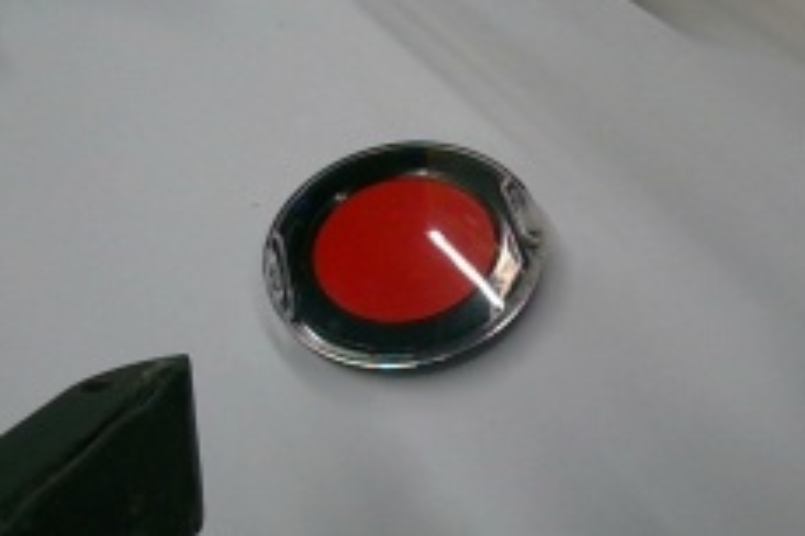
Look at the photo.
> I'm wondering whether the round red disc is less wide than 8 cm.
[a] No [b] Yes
b
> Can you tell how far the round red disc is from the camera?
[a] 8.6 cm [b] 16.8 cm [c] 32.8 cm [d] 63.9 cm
b
